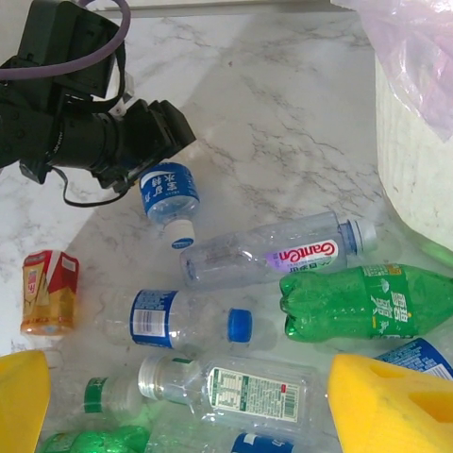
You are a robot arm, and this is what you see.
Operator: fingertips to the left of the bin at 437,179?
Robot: yes
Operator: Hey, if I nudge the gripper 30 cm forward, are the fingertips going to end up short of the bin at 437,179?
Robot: no
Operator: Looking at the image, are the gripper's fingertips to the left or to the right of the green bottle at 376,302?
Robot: left
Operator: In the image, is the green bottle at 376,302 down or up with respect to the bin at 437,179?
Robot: down
